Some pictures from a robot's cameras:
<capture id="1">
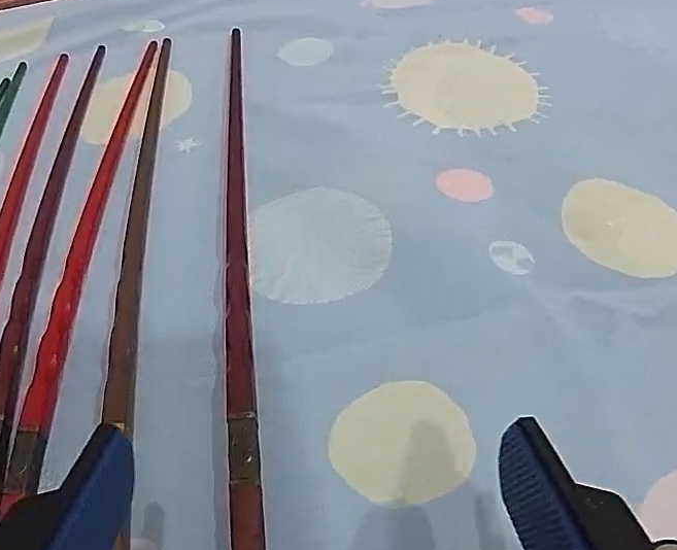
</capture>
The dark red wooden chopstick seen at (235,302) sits 18 centimeters from the camera.
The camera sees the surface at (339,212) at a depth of 21 centimeters.
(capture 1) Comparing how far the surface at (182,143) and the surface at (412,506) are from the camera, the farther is the surface at (182,143).
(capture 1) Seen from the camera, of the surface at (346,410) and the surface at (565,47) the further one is the surface at (565,47).
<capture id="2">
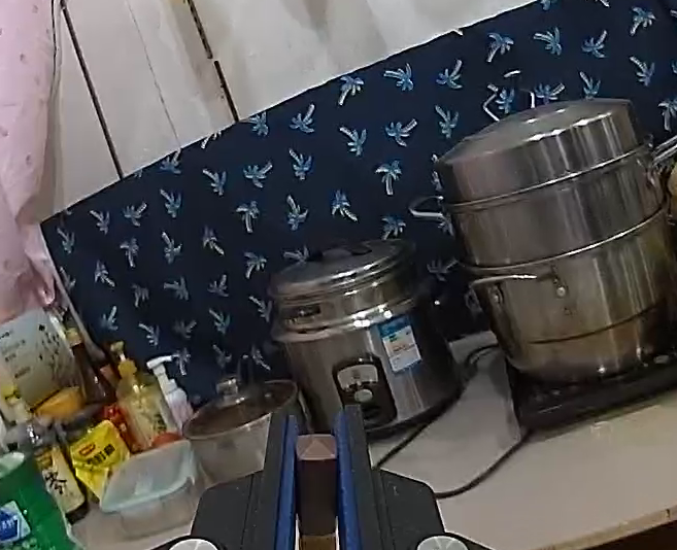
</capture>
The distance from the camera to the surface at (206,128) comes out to 126 centimeters.
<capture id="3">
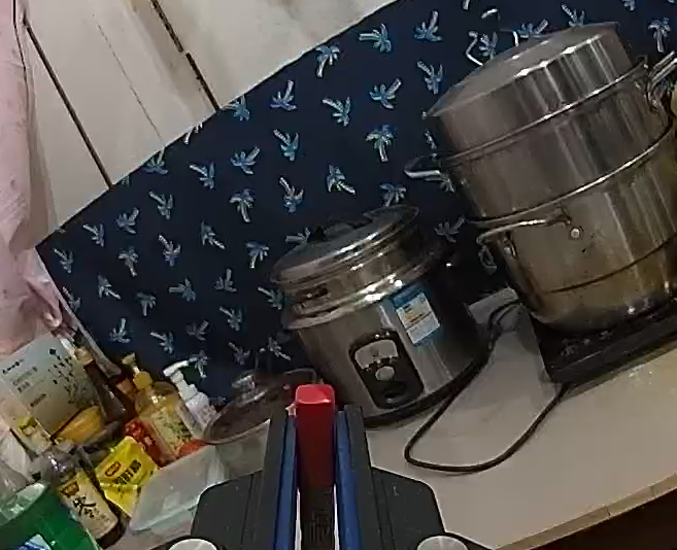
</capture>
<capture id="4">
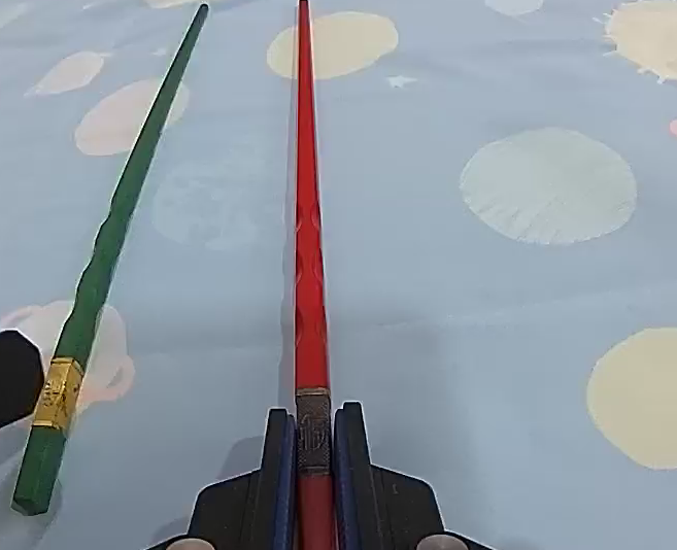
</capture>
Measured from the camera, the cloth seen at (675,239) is 15 centimeters away.
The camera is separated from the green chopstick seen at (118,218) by 19 centimeters.
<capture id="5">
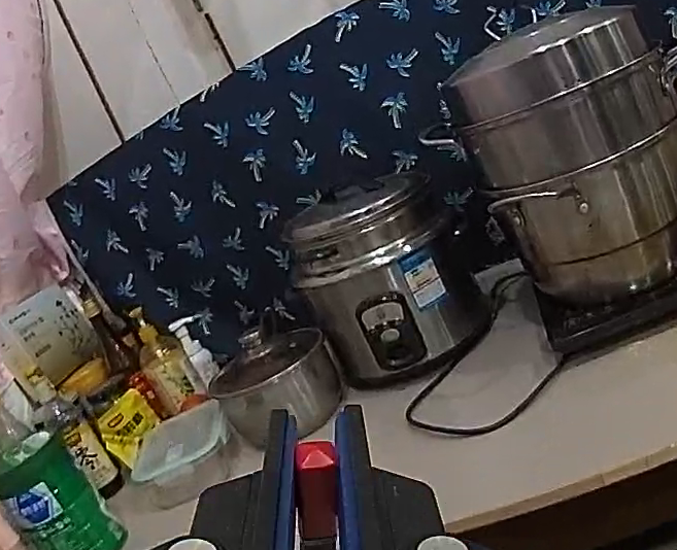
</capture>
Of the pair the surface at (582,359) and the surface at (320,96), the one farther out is the surface at (320,96).
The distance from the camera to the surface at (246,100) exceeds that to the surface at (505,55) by 41 centimeters.
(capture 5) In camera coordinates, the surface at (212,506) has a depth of 9 centimeters.
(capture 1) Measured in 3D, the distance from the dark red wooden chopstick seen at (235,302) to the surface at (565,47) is 20 centimeters.
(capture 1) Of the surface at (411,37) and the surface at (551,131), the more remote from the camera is the surface at (411,37).
